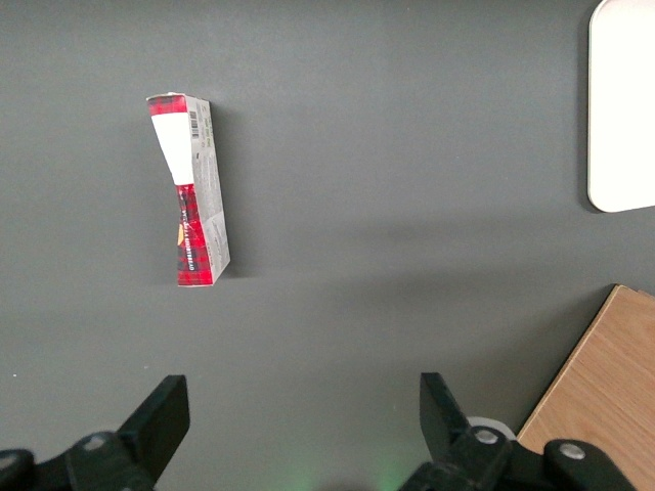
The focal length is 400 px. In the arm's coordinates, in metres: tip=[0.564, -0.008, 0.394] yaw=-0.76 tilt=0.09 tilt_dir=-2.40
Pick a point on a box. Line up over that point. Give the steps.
Box: pixel (180, 115)
Going straight down, the gripper lands at: (321, 217)
Error right in the image: about -0.140 m
Error up in the image: about 0.126 m
Image right, in the arm's axes = (cos(yaw), sin(yaw)) = (cos(-0.76), sin(-0.76)) = (0.725, -0.689)
Image up, in the arm's axes = (-sin(yaw), cos(yaw)) = (0.689, 0.725)
Move = error right * image right + error up * image up = -0.140 * (0.725, -0.689) + 0.126 * (0.689, 0.725) = (-0.015, 0.188) m
Goal = tip + move = (0.564, -0.008) + (-0.015, 0.188) = (0.549, 0.180) m
Length of the move = sqrt((-0.015)^2 + 0.188^2) = 0.189 m
Lined up before moving (within 0.02 m)? 0.189 >= 0.02, so no
